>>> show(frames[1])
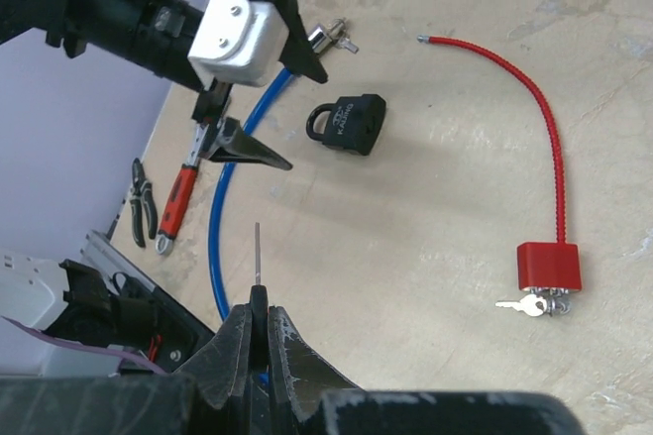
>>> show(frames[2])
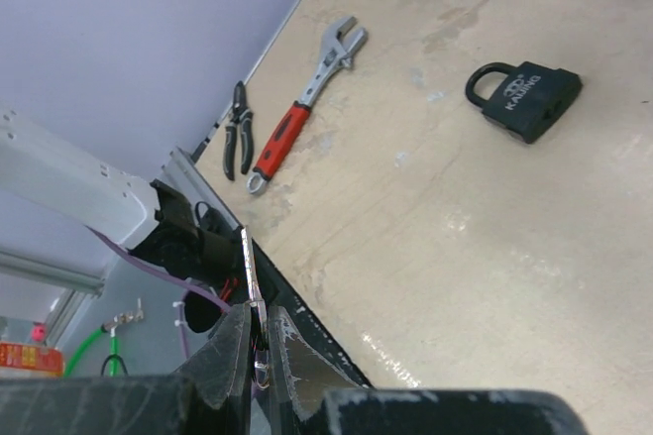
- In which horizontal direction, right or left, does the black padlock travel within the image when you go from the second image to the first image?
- Left
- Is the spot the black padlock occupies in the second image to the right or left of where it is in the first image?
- Right
